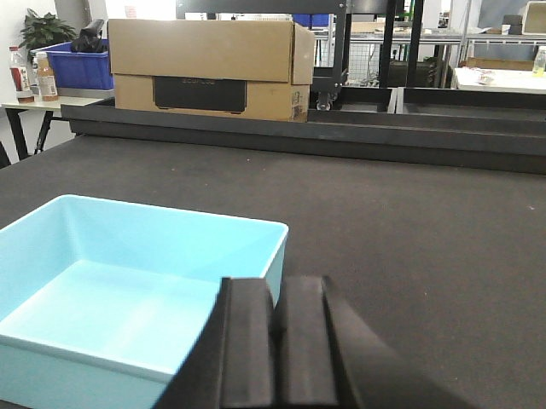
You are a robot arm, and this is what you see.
Query: Identify the bottle and give its position relative to the camera as x, y, z in cm, using the axes x right, y down, z forward.
Result: (-89.6, -46.2, 169.3)
